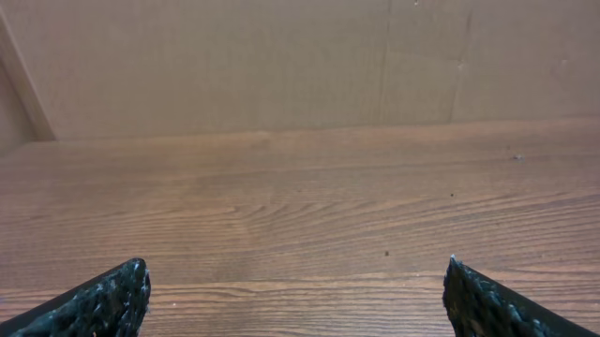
estimated depth of point (x=505, y=169): 452 millimeters.
point (x=205, y=227) distance from lens: 369 millimeters.
point (x=348, y=148) z distance from camera: 531 millimeters.
true distance point (x=505, y=169) to point (x=348, y=148): 240 millimeters.
point (x=128, y=130) distance from point (x=305, y=269): 502 millimeters.
depth at point (x=305, y=269): 308 millimeters.
depth of point (x=41, y=107): 591 millimeters.
point (x=128, y=130) depth value: 615 millimeters.
